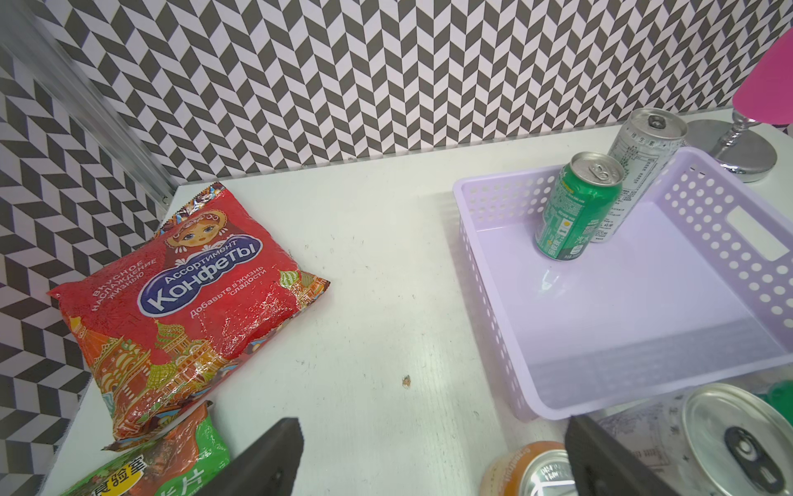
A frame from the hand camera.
Q1. Compute the distance along the gripper's forward axis from the finger tips to the red foil snack bag located at 172,315.
A1. 17.9 cm

Q2. how far ahead of the gripper tips is the lavender basket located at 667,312 along its axis
A2. 20.8 cm

Q3. Sideways move to line up with the red foil snack bag located at 172,315, please.
A3. Left 26.6 cm

Q4. Along the approach direction, how far must the gripper still advance to reach the outer green can?
A4. 22.6 cm

Q5. How far left/right must the TCP travel to sit in line with the lavender basket?
A5. Right 29.1 cm

